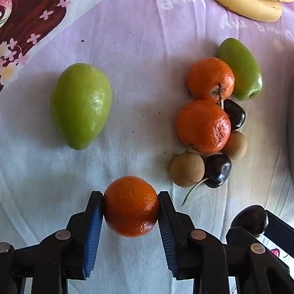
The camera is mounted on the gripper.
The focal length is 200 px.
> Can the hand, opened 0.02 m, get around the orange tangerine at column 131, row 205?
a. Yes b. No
b
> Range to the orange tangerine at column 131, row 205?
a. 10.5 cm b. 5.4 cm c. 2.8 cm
a
